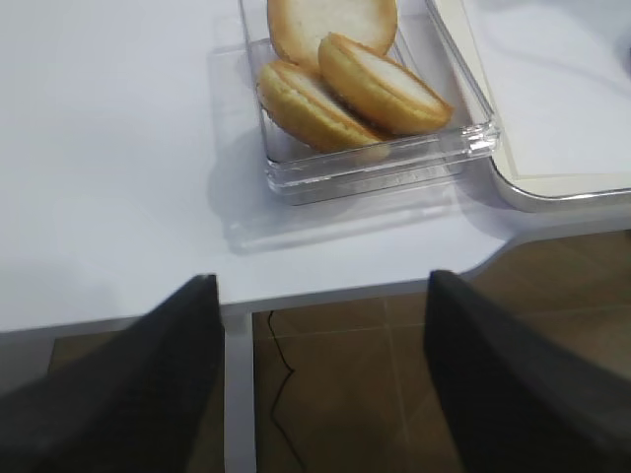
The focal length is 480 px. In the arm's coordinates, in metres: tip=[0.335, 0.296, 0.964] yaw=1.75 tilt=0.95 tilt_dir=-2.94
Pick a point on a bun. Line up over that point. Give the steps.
Bun: pixel (382, 91)
Where the gripper would land: (326, 428)
Offset right in the picture ≈ 0.035 m
Offset up in the picture ≈ 0.165 m
Picture right, in the arm's axes = (cos(yaw), sin(yaw)) = (cos(1.75), sin(1.75)) = (-0.178, 0.984)
Picture up, in the arm's axes = (-sin(yaw), cos(yaw)) = (-0.984, -0.178)
Move = offset right * picture right + offset up * picture up = 0.035 * (-0.178, 0.984) + 0.165 * (-0.984, -0.178) = (-0.169, 0.005) m
Target = tip + move = (0.335, 0.296) + (-0.169, 0.005) = (0.166, 0.301) m
Length of the move = sqrt((-0.169)^2 + 0.005^2) = 0.169 m
Already lined up (within 0.02 m)? 0.169 >= 0.02, so no
